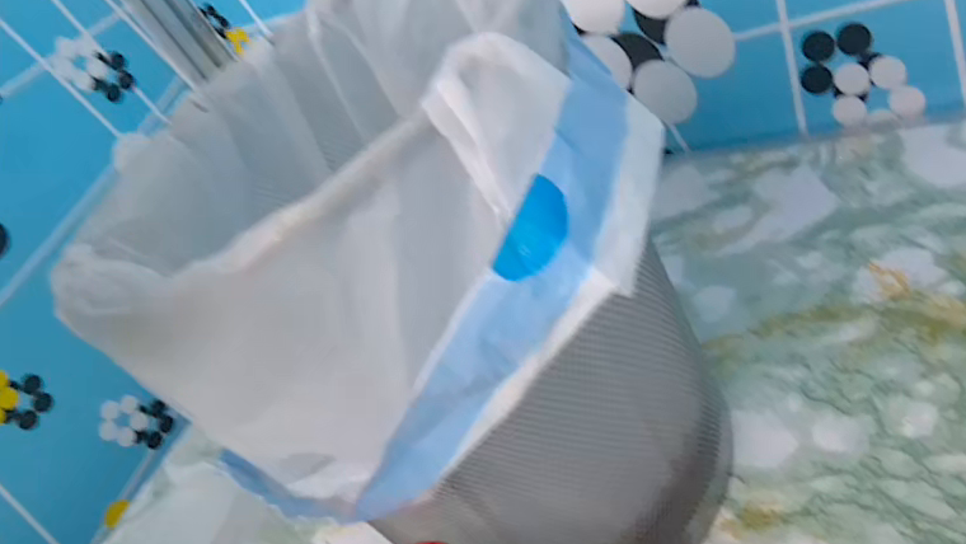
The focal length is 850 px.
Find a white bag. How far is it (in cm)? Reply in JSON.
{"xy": [290, 276], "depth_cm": 27.2}
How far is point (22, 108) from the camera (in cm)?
76.3
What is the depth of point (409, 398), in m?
0.271
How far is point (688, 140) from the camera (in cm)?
71.8
